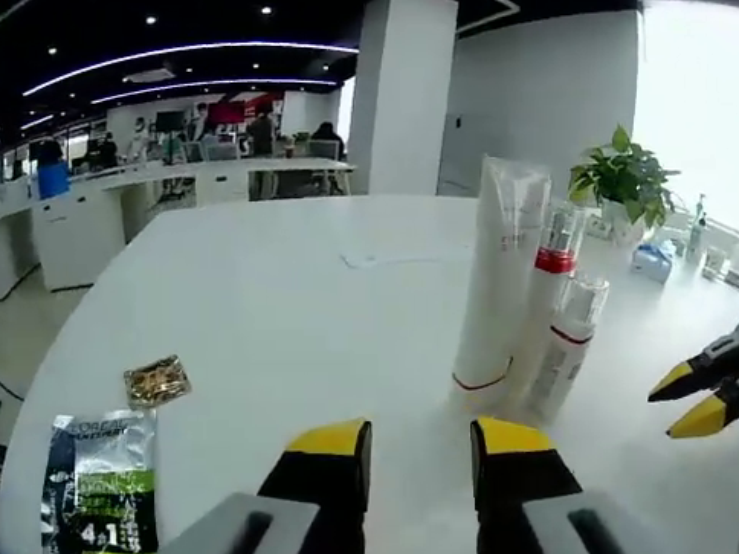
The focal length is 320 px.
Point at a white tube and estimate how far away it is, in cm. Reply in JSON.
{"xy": [515, 188], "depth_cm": 17.7}
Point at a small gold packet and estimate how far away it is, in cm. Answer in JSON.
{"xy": [154, 383], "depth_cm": 20.0}
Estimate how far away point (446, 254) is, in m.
0.58
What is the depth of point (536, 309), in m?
0.22
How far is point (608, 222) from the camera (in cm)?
88.3
